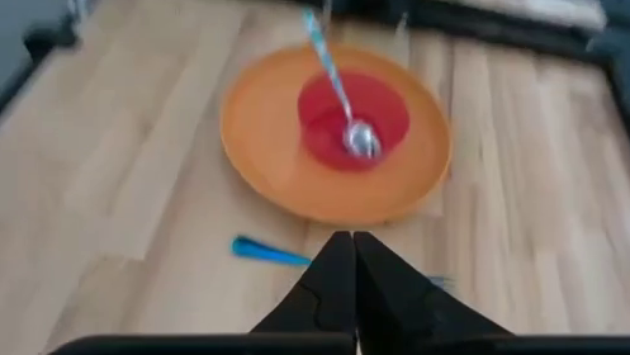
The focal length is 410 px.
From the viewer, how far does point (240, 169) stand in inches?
15.22

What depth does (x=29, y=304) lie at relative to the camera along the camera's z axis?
1.080 feet

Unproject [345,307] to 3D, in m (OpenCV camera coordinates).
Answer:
(0.005, 0.021, 0.067)

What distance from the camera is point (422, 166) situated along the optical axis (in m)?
0.437

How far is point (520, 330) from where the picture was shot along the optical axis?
368 millimetres

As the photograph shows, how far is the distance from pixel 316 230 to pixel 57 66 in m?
0.356

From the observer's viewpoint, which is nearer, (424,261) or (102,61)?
(424,261)

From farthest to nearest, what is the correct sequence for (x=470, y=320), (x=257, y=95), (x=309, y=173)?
(x=257, y=95), (x=309, y=173), (x=470, y=320)

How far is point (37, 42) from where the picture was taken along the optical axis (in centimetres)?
49.2

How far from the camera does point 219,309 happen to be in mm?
345

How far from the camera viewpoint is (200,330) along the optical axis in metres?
0.335

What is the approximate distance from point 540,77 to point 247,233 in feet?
1.537

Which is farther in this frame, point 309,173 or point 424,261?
point 309,173

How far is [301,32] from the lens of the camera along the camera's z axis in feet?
1.854

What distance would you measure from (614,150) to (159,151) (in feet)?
1.796

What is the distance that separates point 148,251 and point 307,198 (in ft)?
0.502

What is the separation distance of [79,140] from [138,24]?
193 millimetres

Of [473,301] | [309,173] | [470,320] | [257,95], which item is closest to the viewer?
[470,320]

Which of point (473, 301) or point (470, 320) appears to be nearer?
point (470, 320)

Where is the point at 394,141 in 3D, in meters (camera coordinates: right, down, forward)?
(0.084, -0.038, 0.432)

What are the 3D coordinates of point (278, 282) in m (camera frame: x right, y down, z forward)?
(-0.032, 0.093, 0.365)

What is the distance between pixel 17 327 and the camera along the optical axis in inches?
12.55

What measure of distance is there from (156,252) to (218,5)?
1.214ft
